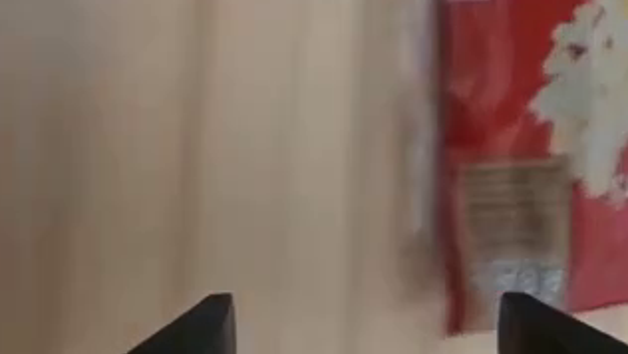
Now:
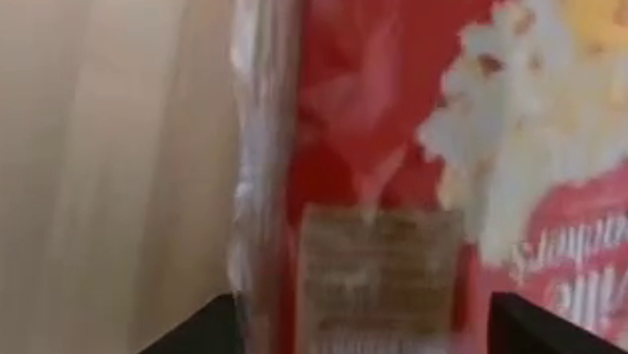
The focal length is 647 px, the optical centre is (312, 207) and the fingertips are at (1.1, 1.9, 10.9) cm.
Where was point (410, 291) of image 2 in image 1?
[539, 218]
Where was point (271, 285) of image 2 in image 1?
[440, 221]
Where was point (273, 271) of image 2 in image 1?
[441, 211]
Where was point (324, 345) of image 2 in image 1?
[482, 261]
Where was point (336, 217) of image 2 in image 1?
[480, 169]
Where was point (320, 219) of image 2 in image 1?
[469, 172]
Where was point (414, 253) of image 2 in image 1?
[537, 190]
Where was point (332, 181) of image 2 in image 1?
[475, 145]
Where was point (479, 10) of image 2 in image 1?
[565, 13]
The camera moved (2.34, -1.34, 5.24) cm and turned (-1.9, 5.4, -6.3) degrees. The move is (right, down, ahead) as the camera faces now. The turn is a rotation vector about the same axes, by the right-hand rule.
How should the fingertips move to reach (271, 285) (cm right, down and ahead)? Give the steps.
Same point in image 1: (440, 221)
Lens distortion: small
Corrected for the turn = (440, 221) rotated by (1.9, -5.4, 6.3) degrees = (377, 210)
Parallax in x = 377 - 271 = 106 px
Pixels from centre = 377 - 312 = 65 px
Depth = (focal length * move right - pixels from centre * move ahead) / parallax = (647 * 2.34 - 65 * 5.24) / 106 = (1513.98 - 340.6) / 106 = 1173.38 / 106 = 11.1 cm
Right of the camera = (x - centre x) * depth / focal length = (271 - 312) * 11.1 / 647 = -0.7 cm
Down from the camera = (y - centre y) * depth / focal length = (285 - 207) * 11.1 / 647 = 1.3 cm
From the fingertips = (right, down, depth) - fingertips = (-0.7, 1.3, 11.1) - (1.1, 1.9, 10.9) = (-1.8, -0.6, 0.2) cm
Between the fingers? yes
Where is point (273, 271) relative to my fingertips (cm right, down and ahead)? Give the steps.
Same point in image 1: (441, 211)
Lens distortion: small
Corrected for the turn = (441, 211) rotated by (1.9, -5.4, 6.3) degrees = (379, 200)
Parallax in x = 379 - 273 = 106 px
Pixels from centre = 379 - 312 = 67 px
Depth = (focal length * move right - pixels from centre * move ahead) / parallax = (647 * 2.34 - 67 * 5.24) / 106 = (1513.98 - 351.08) / 106 = 1162.9 / 106 = 11.0 cm
Right of the camera = (x - centre x) * depth / focal length = (273 - 312) * 11.0 / 647 = -0.7 cm
Down from the camera = (y - centre y) * depth / focal length = (271 - 207) * 11.0 / 647 = 1.1 cm
From the fingertips = (right, down, depth) - fingertips = (-0.7, 1.1, 11.0) - (1.1, 1.9, 10.9) = (-1.8, -0.8, 0.1) cm
Between the fingers? yes
